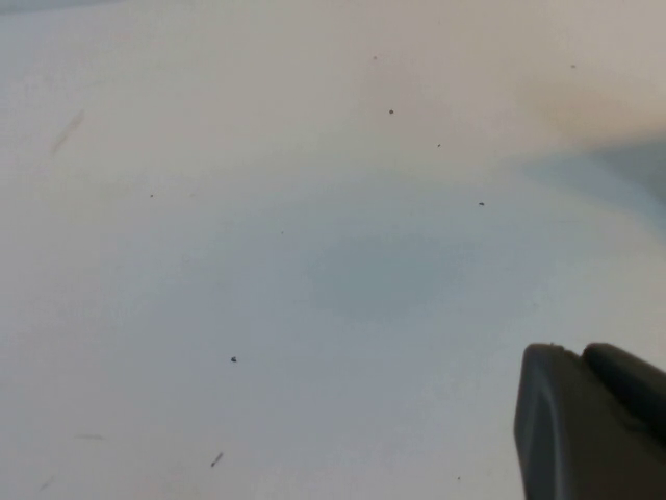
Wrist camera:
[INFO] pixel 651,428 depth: 3.3 inches
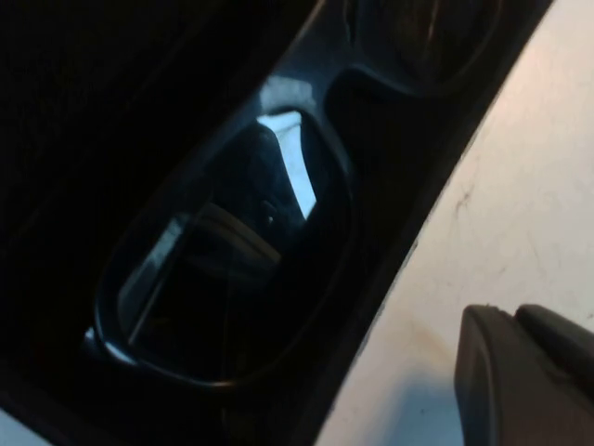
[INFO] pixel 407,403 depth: 5.2 inches
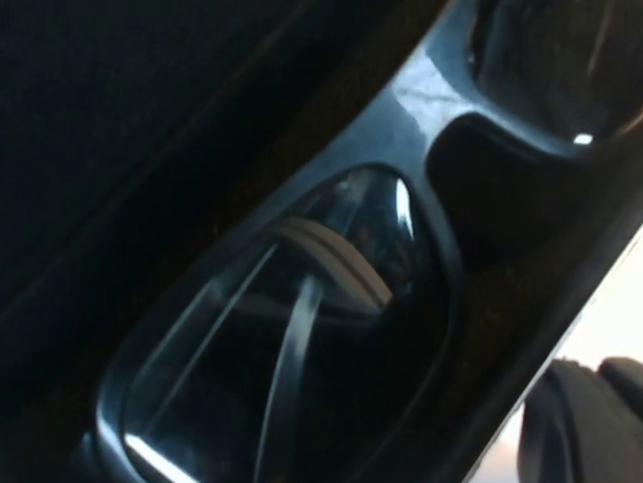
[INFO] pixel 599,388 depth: 4.0 inches
